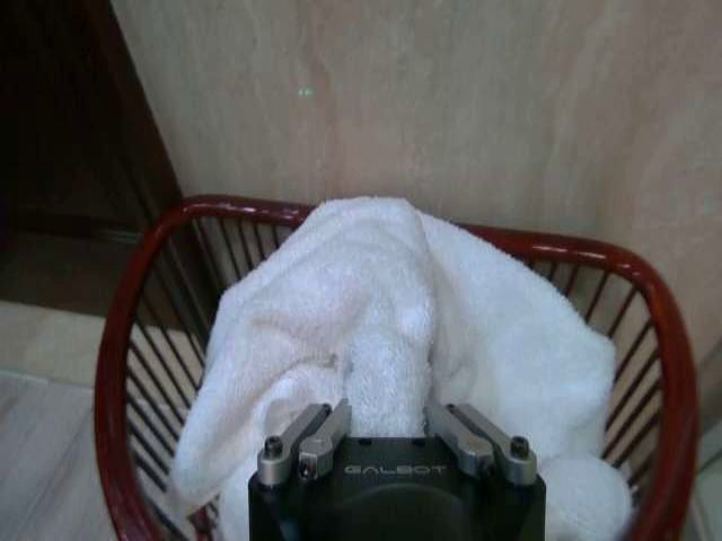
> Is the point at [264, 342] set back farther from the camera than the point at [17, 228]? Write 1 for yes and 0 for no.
0
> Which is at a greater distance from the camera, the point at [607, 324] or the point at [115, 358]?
the point at [607, 324]
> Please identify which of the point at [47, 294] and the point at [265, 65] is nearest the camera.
the point at [265, 65]
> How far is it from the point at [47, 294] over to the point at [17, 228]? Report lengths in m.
0.160 m
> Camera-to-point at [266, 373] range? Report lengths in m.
0.194 m
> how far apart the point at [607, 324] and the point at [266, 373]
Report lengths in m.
0.289 m
